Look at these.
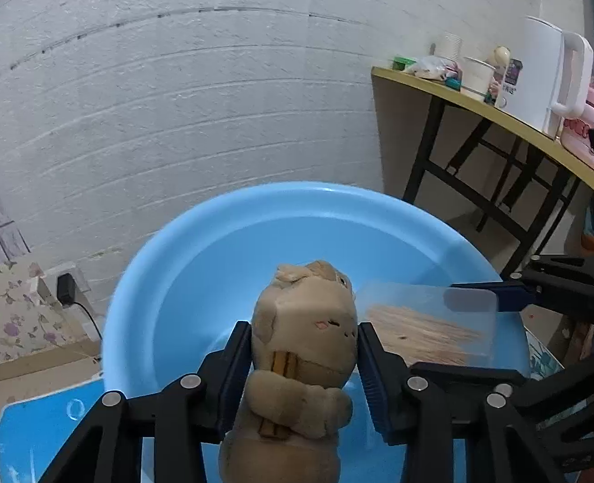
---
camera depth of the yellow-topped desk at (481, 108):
38 cm
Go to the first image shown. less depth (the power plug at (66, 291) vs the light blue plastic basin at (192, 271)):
the light blue plastic basin
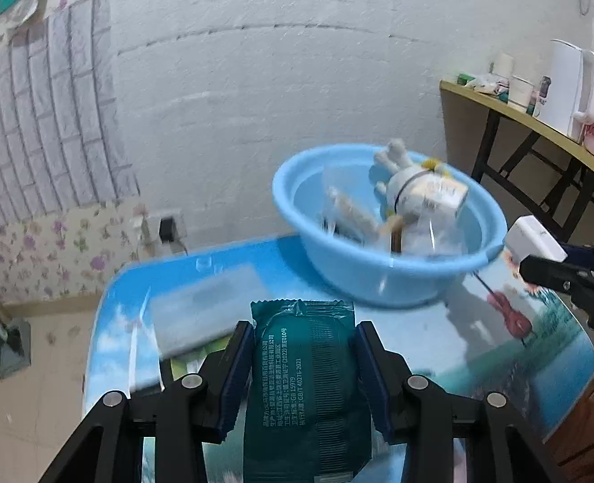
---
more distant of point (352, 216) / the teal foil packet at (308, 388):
point (352, 216)
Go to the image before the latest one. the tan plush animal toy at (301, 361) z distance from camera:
9 cm
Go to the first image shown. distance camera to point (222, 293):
22 cm
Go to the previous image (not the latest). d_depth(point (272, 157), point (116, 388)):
53 cm
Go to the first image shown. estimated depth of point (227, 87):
47 cm
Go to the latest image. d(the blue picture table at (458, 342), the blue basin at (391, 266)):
13 cm
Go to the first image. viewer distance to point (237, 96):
49 cm
